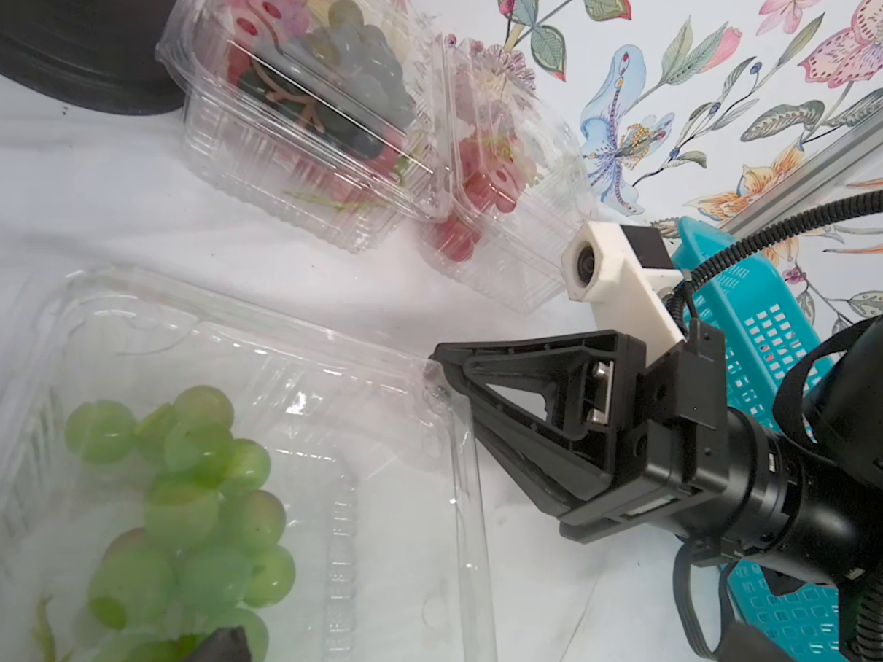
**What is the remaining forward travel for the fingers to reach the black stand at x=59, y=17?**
18.3cm

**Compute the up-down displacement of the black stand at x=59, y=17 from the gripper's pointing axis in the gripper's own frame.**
Up: 12.2cm

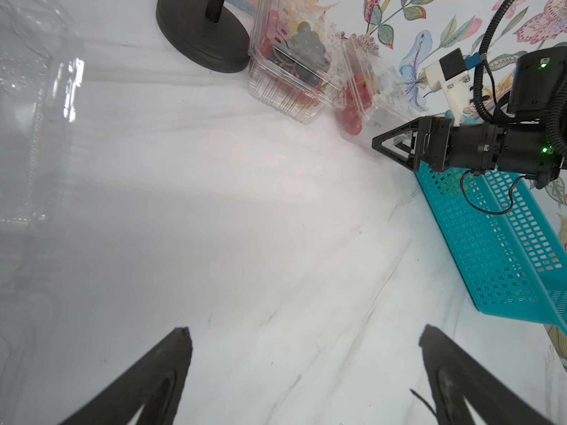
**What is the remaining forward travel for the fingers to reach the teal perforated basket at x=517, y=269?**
19.4cm

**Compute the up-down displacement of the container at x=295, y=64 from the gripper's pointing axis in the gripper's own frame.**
Up: 10.1cm

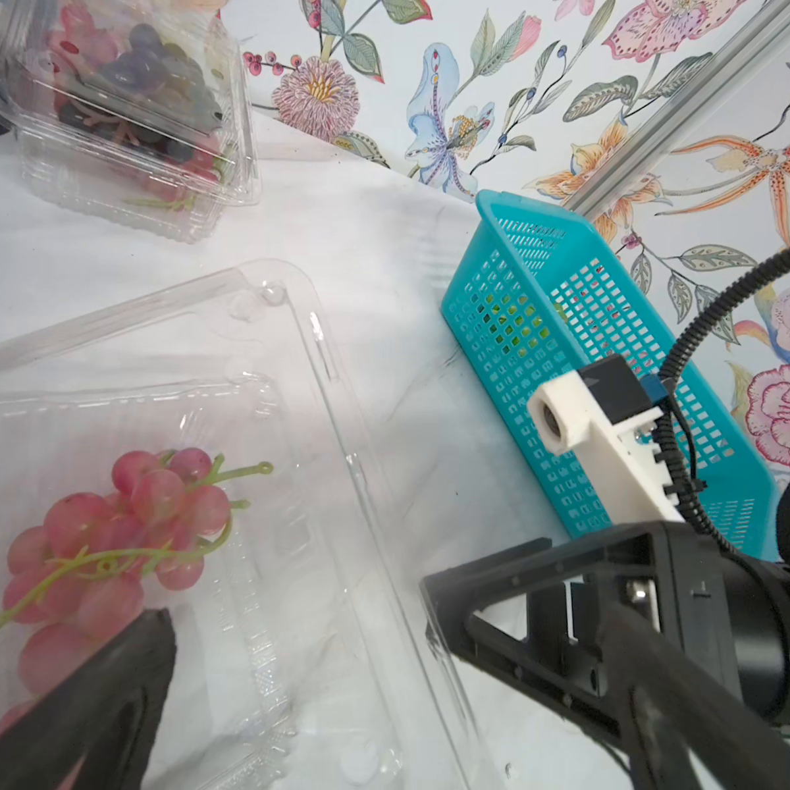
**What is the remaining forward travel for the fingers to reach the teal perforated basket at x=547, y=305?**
25.6cm

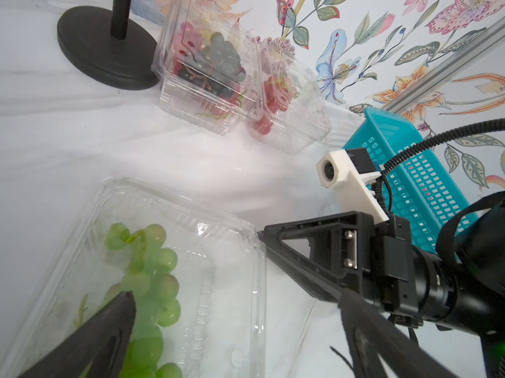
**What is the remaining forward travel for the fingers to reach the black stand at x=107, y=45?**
21.5cm

